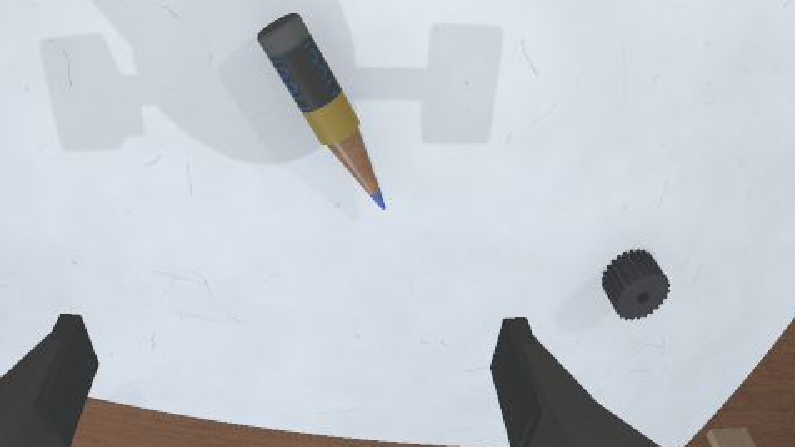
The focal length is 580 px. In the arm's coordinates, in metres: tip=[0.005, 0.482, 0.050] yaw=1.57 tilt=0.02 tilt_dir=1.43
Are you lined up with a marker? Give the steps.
Marker: at (319, 95)
Where the gripper would land: (299, 141)
Offset right in the picture ≈ 0.008 m
Offset up in the picture ≈ 0.027 m
Picture right, in the arm's axes = (cos(yaw), sin(yaw)) = (cos(1.57), sin(1.57)) = (0.001, 1.000)
Picture up, in the arm's axes = (-sin(yaw), cos(yaw)) = (-1.000, 0.001)
Move = offset right × picture right + offset up × picture up = 0.008 × (0.001, 1.000) + 0.027 × (-1.000, 0.001) = (-0.027, 0.008) m
Goal = tip + move = (0.005, 0.482) + (-0.027, 0.008) = (-0.022, 0.490) m
Length of the move = √((-0.027)² + 0.008²) = 0.028 m
Lined up (within 0.02 m)? 0.028 ≥ 0.02, so no
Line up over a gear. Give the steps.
Gear: at (635, 284)
Where the gripper would land: (299, 141)
Offset right in the picture ≈ 0.164 m
Offset up in the picture ≈ -0.066 m
Picture right, in the arm's axes = (cos(yaw), sin(yaw)) = (cos(1.57), sin(1.57)) = (0.001, 1.000)
Picture up, in the arm's axes = (-sin(yaw), cos(yaw)) = (-1.000, 0.001)
Move = offset right × picture right + offset up × picture up = 0.164 × (0.001, 1.000) + (-0.066) × (-1.000, 0.001) = (0.066, 0.164) m
Goal = tip + move = (0.005, 0.482) + (0.066, 0.164) = (0.071, 0.646) m
Length of the move = √(0.066² + 0.164²) = 0.177 m
Lined up to begin with (within 0.02 m)? 0.177 ≥ 0.02, so no
